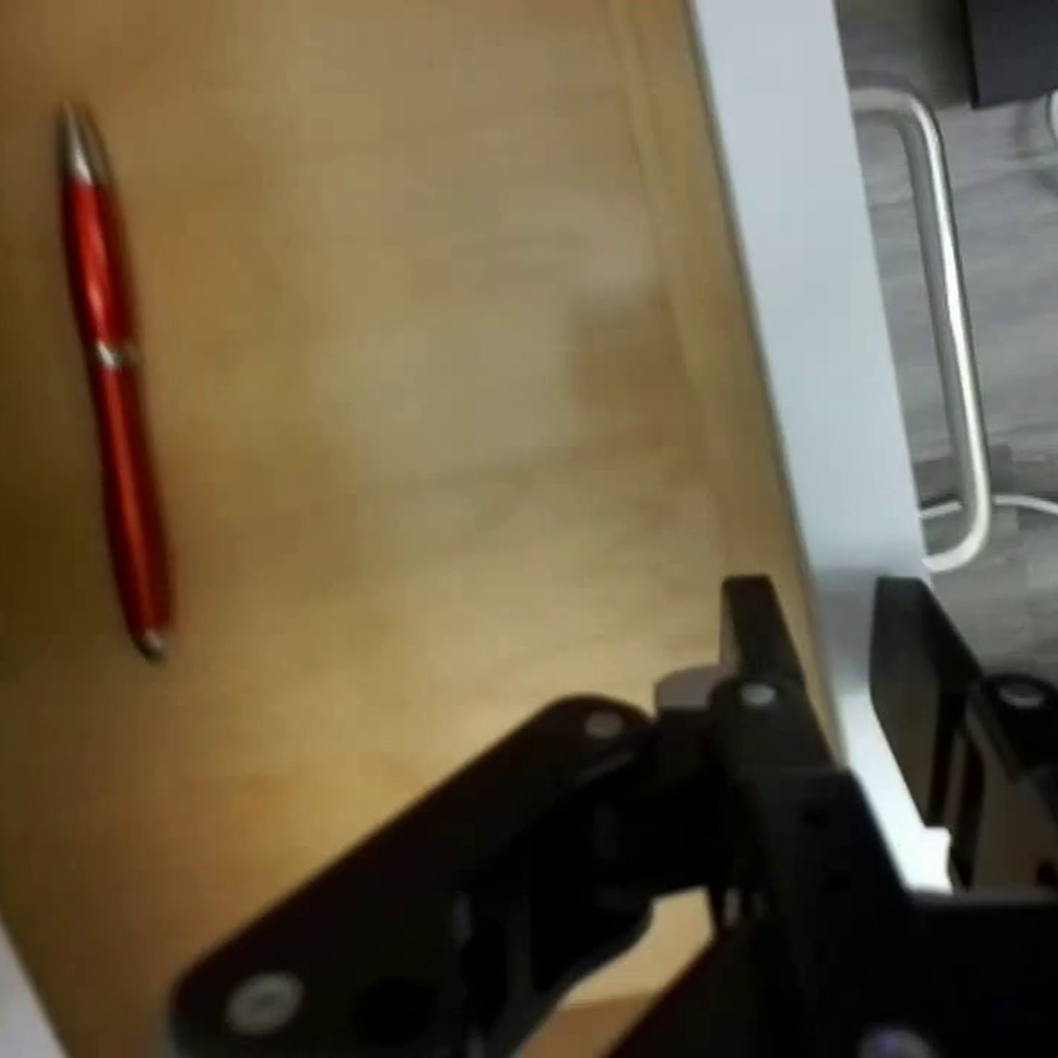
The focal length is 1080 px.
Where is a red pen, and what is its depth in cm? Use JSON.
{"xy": [90, 215], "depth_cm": 25.2}
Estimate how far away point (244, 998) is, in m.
0.08
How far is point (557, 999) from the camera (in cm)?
11.3
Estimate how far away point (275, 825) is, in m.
0.30
